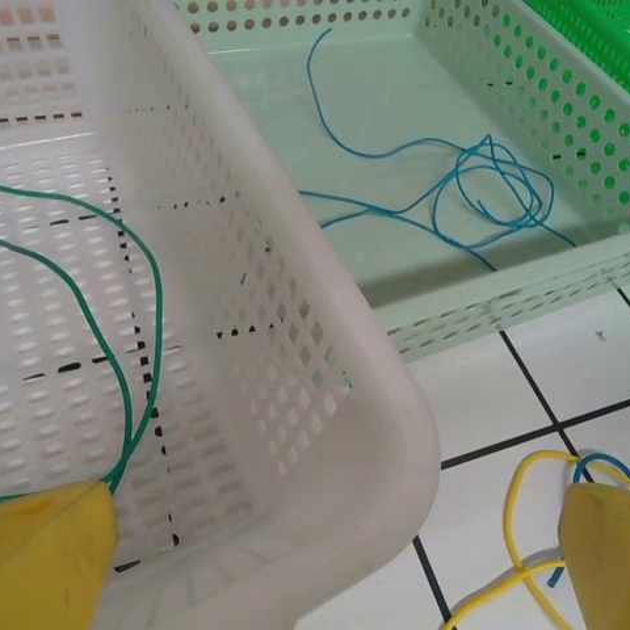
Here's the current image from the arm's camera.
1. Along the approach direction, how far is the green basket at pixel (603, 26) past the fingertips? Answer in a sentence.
Moving straight along its axis, the tool tip reaches the level of the green basket at pixel (603, 26) after 322 mm.
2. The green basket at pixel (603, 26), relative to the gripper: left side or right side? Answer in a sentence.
Compared with the jaws, the green basket at pixel (603, 26) is off to the right.
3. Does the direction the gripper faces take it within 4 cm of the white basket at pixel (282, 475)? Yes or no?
no
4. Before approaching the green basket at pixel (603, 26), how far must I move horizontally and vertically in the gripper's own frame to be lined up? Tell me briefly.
You'd move 176 mm right and 94 mm up.
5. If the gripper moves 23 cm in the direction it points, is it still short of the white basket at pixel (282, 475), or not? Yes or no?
no
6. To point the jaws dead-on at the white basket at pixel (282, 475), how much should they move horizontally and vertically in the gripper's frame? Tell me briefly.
The gripper should go 22 mm left and 86 mm down.
